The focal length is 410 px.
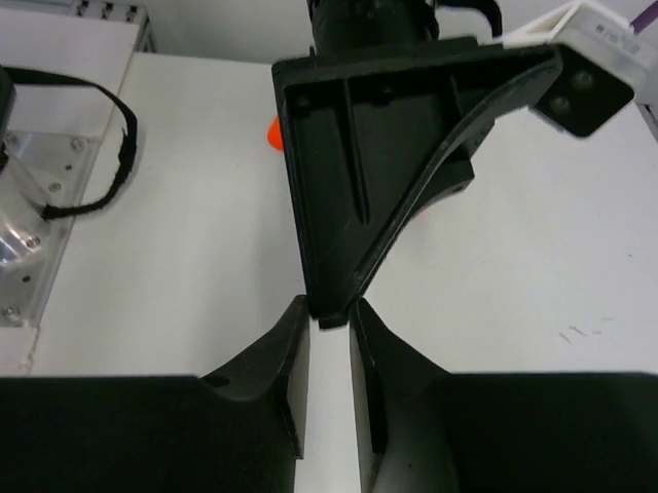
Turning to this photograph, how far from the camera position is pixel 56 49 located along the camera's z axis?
46.5cm

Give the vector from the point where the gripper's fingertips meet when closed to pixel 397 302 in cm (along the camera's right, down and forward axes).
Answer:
(5.9, 2.6, 22.8)

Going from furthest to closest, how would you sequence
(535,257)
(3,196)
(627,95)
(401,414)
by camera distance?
(535,257) > (3,196) > (627,95) > (401,414)

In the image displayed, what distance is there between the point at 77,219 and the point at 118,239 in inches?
1.79

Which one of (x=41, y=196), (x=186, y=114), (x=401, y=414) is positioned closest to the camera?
(x=401, y=414)

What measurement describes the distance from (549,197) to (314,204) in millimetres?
423

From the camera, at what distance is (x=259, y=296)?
0.361m

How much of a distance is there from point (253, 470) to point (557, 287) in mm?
425

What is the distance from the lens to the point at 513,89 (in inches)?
5.40

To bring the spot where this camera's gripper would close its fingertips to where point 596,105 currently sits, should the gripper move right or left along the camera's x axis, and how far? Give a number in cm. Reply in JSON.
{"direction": "right", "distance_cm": 12.0}

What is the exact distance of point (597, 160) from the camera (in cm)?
51.5

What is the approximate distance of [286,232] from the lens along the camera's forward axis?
39.7 cm

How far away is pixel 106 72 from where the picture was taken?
461mm

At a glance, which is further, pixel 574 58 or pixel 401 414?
pixel 574 58

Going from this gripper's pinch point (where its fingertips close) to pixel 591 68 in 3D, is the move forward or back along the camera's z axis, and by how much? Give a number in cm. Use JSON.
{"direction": "forward", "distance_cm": 2.2}

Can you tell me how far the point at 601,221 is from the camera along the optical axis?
1.522ft

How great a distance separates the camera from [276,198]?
0.415 meters

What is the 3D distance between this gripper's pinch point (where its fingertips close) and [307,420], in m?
0.201

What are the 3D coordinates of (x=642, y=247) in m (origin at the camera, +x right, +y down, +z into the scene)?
(0.346, -0.005, 0.453)

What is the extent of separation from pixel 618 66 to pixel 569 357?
28.9 cm

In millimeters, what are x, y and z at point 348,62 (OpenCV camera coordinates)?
(4, -63, 133)

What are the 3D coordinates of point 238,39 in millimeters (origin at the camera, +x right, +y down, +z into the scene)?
(-142, -305, 576)

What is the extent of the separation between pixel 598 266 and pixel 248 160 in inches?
15.50

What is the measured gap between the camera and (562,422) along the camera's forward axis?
0.104 feet

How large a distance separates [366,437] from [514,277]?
1.190 ft

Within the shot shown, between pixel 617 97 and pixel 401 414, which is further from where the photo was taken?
pixel 617 97
